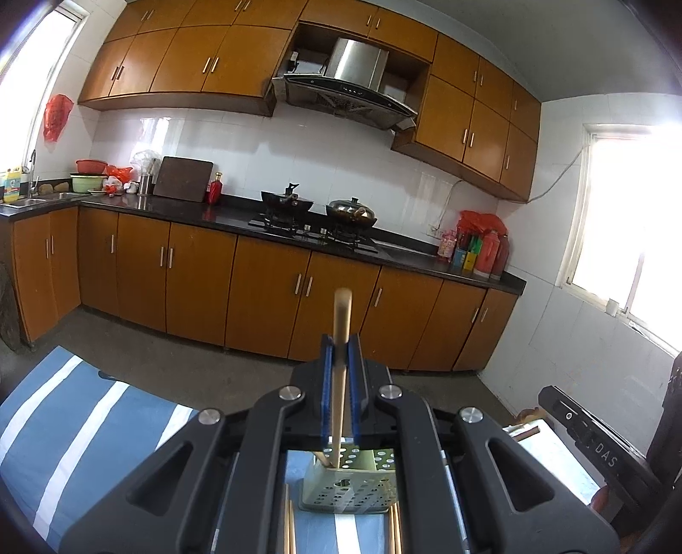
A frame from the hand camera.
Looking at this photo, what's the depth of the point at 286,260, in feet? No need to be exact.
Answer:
4 ft.
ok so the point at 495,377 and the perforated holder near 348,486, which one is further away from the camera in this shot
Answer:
The point at 495,377.
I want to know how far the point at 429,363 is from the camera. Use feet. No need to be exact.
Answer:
5 ft.
